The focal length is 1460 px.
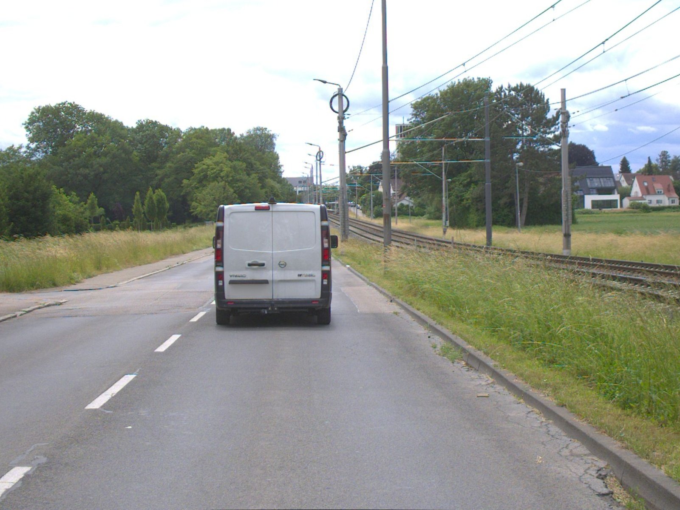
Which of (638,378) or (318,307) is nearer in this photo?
(638,378)

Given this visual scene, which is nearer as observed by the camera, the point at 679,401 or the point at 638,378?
the point at 679,401

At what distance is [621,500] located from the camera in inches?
328

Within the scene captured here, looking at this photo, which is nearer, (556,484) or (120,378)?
(556,484)

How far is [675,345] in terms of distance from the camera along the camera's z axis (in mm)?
10096

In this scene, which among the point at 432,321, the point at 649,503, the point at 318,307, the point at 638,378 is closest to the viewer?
the point at 649,503

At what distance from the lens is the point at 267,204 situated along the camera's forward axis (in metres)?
22.2

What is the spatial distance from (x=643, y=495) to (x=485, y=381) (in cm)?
647

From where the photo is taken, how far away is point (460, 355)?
1765 cm

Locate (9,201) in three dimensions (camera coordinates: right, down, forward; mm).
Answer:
(-16103, -2581, 70666)

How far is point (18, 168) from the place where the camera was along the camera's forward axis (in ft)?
241

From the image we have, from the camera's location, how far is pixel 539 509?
8.13m

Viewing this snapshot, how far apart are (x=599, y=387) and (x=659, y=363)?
1827mm

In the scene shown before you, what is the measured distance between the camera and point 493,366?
52.1 feet

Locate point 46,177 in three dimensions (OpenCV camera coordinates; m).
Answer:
(-14.74, -3.86, 72.99)

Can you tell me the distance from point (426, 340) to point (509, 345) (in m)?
2.79

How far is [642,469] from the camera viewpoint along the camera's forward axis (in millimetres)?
8849

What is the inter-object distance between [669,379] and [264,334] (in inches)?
445

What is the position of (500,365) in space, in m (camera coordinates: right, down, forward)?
(1.70, 1.17, 15.48)

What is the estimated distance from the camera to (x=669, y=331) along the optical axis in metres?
11.0

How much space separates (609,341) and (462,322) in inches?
352

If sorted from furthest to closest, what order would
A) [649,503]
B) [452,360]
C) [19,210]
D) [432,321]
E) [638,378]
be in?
[19,210], [432,321], [452,360], [638,378], [649,503]

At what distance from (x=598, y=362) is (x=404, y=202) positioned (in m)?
27.9
